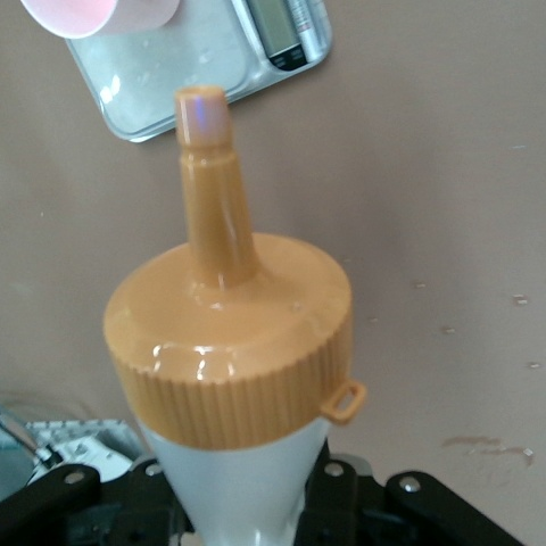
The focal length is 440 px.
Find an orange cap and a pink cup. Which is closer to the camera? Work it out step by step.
Orange cap: pixel (229, 330), depth ≈ 7.5 cm
Pink cup: pixel (65, 17), depth ≈ 25.9 cm
Depths: 7.5 < 25.9
Answer: orange cap
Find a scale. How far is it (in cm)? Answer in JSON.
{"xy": [241, 46], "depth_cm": 31.7}
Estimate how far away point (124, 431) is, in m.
0.643
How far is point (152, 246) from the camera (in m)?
0.469
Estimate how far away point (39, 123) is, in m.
0.441
